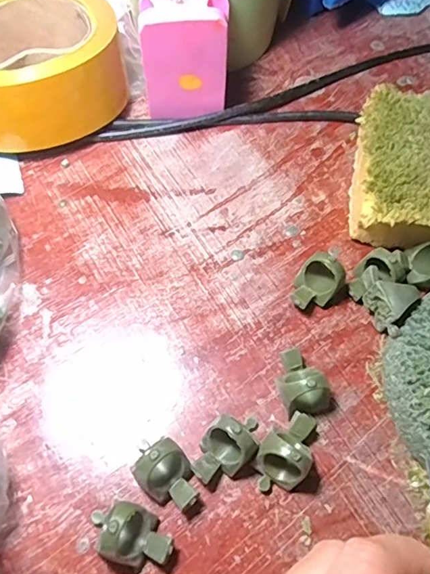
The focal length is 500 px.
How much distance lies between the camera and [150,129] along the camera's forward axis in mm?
299

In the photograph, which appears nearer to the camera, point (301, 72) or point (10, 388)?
point (10, 388)

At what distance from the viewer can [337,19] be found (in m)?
0.361

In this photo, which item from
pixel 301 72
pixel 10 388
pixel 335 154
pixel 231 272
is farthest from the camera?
pixel 301 72

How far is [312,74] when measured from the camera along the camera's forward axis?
0.334 meters

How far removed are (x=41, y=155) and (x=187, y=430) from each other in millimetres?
182

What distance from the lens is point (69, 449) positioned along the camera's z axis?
0.721 feet

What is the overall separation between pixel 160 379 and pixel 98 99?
0.528 feet

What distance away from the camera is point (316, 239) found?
10.79 inches

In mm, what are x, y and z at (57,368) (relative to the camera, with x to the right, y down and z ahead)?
(-75, 39, 237)

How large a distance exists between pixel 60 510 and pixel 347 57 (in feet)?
1.062

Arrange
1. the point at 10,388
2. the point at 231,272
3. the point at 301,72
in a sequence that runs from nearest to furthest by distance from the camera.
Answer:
the point at 10,388, the point at 231,272, the point at 301,72

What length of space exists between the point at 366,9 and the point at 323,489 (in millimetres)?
334

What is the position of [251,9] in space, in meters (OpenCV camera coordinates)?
(0.022, -0.164, 0.295)

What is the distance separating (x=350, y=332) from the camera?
250mm

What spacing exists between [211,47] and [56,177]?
0.112 metres

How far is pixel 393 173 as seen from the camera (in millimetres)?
249

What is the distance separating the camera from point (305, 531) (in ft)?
0.679

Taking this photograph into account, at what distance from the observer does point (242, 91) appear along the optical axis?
1.067ft

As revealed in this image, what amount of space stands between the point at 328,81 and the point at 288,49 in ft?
0.137

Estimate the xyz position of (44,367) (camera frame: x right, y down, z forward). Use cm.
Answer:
(-8.1, 3.8, 23.7)

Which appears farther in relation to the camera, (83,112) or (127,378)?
(83,112)

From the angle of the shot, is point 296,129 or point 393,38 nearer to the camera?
point 296,129
